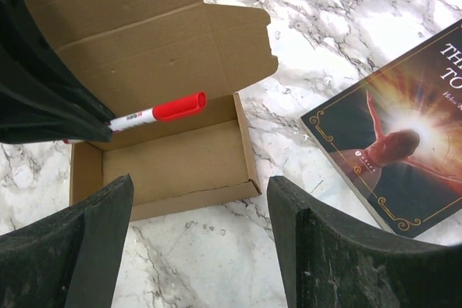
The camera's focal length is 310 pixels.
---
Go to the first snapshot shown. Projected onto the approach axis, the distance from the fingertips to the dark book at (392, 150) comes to 0.09 metres.
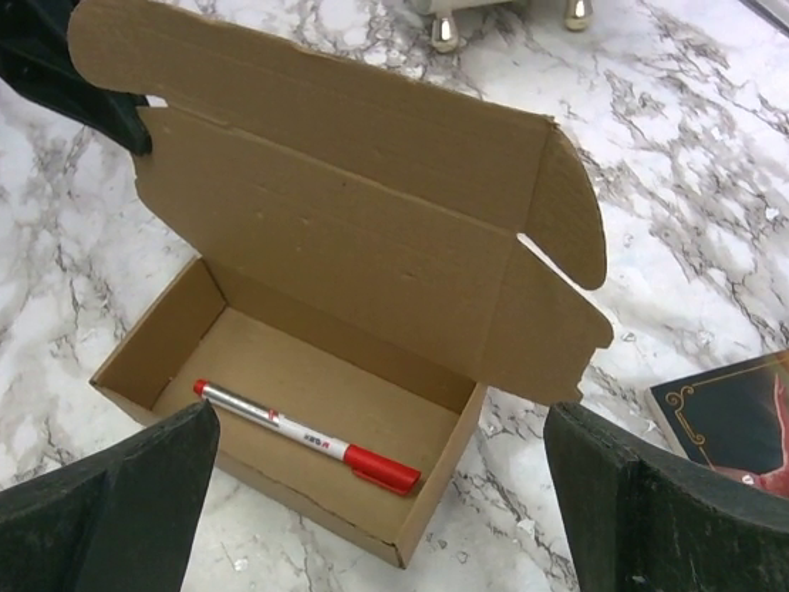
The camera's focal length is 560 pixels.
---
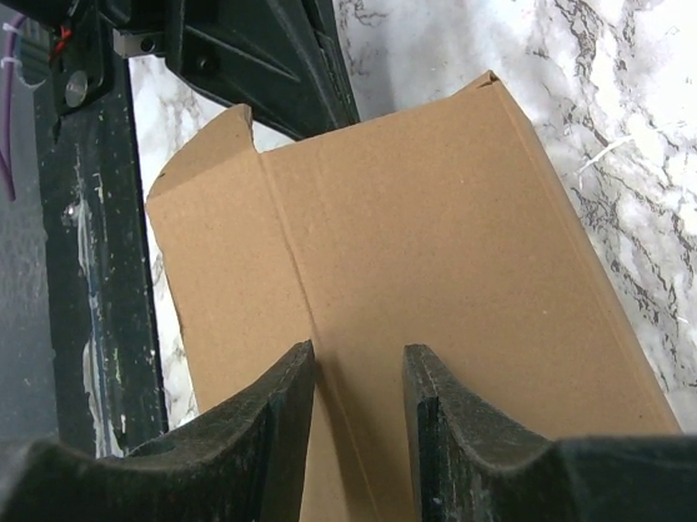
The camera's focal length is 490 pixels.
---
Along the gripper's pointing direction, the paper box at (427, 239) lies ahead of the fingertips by 0.04 metres.
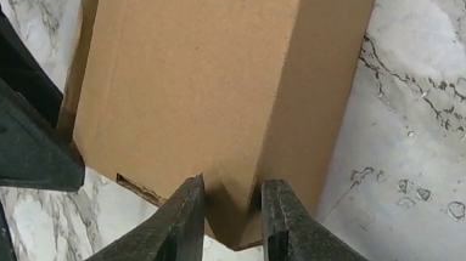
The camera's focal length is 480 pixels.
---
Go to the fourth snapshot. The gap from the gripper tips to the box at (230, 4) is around 0.06 metres.
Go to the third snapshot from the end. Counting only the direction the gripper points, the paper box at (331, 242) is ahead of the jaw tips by 0.12 metres.
